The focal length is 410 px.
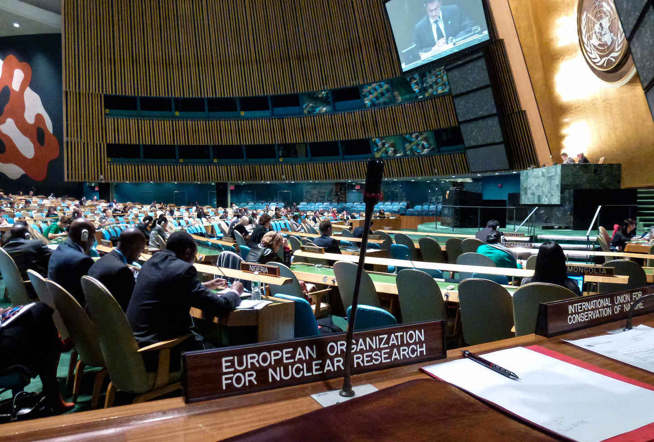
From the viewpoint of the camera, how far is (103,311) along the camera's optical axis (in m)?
2.09

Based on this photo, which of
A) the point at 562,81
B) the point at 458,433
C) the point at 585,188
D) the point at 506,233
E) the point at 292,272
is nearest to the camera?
the point at 458,433

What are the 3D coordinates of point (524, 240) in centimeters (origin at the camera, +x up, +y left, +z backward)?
(-36, -355, -738)

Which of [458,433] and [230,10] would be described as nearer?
[458,433]

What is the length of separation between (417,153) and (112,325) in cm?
1742

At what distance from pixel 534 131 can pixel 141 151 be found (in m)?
18.8

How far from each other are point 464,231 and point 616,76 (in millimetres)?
5586

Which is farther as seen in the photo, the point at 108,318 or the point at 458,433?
the point at 108,318

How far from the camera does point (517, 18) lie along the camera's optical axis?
1320 cm

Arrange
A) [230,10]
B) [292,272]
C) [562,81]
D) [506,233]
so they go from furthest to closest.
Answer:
[230,10] → [562,81] → [506,233] → [292,272]

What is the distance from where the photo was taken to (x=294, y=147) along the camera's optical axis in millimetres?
21828

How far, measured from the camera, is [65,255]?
319cm

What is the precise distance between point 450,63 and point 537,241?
8525 millimetres

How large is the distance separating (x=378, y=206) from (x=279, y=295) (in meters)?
17.5

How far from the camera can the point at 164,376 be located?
226cm

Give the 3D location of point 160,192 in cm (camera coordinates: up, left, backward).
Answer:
(166, 963, -2373)

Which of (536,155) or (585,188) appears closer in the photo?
(585,188)

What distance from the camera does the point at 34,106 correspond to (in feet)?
68.9

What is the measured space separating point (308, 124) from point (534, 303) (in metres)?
19.3

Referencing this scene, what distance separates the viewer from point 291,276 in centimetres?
361

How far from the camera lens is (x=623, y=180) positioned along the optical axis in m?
11.1

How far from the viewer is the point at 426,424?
26.6 inches

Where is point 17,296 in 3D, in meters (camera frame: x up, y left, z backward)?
(-0.66, 2.73, -3.61)
